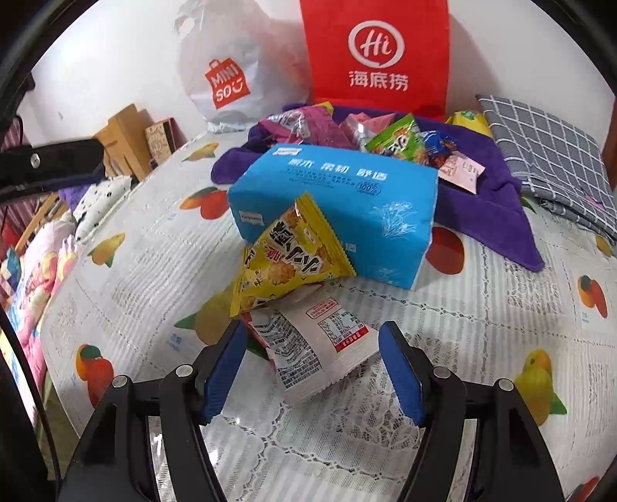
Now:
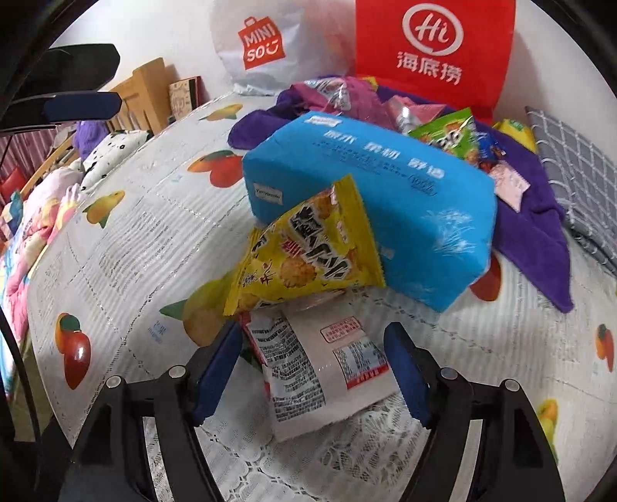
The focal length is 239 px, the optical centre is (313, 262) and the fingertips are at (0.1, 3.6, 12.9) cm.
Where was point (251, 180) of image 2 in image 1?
[236, 209]
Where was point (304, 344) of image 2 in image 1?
[296, 326]
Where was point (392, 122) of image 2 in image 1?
[350, 139]
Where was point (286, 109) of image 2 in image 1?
[257, 143]
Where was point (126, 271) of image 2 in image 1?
[139, 299]
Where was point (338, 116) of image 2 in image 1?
[300, 144]
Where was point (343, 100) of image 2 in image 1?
[303, 129]
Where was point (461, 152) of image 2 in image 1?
[410, 153]
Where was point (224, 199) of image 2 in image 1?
[216, 229]
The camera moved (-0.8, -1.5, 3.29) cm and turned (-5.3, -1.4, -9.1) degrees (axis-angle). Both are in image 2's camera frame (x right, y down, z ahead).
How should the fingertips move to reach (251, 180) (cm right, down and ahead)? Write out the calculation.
Match in image 1: (236, 209)
Lens distortion: small
Corrected for the turn = (236, 209) rotated by (5.3, 1.4, 9.1) degrees = (252, 174)
Disparity in y = 174 - 180 = -6 px, too small to triangulate
Depth: about 14.3 cm
Right of the camera: about -4.0 cm
Down from the camera: about -5.3 cm
From the fingertips = (right, down, depth) - fingertips = (-4.0, -5.3, 14.3) - (0.1, 3.6, 12.9) = (-4.1, -8.9, 1.4) cm
Is that point where the fingertips would close? no
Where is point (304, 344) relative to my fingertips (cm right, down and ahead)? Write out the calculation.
Match in image 1: (296, 326)
Lens distortion: small
Corrected for the turn = (296, 326) rotated by (5.3, 1.4, 9.1) degrees = (294, 300)
Disparity in y = 300 - 344 = -44 px
Pixels from centre = 300 - 262 = 38 px
Depth = (focal length * move down - pixels from centre * move ahead) / disparity = (239 * (-1.5) - 38 * 3.29) / (-44) = (-358.5 - 125.02) / (-44) = -483.52 / (-44) = 11.0 cm
Right of the camera = (x - centre x) * depth / focal length = (304 - 313) * 11.0 / 239 = -0.4 cm
Down from the camera = (y - centre y) * depth / focal length = (344 - 262) * 11.0 / 239 = 3.8 cm
From the fingertips = (right, down, depth) - fingertips = (-0.4, 3.8, 11.0) - (0.1, 3.6, 12.9) = (-0.5, 0.2, -1.9) cm
Is that point where the fingertips would close? yes
